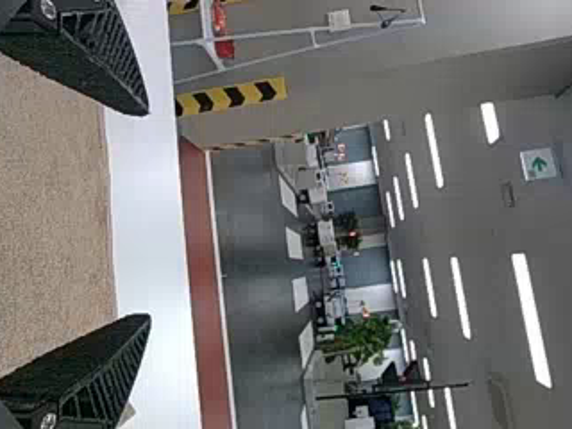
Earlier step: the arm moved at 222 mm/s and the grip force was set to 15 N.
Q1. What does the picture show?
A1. A sideways view of a large indoor workspace with ceiling lights, plants and equipment, seen past two black gripper fingers over a brown surface with a white border.

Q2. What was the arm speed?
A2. 222 mm/s

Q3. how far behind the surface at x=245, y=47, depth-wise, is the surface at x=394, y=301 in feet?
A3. 28.4 feet.

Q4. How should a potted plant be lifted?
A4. By the pot, kept upright

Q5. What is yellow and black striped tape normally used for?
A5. It warns people of a hazard or marks an edge to watch out for.

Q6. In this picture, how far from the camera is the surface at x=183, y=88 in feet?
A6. 7.6 feet.

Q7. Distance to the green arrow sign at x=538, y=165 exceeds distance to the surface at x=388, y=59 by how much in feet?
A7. 2.1 feet.

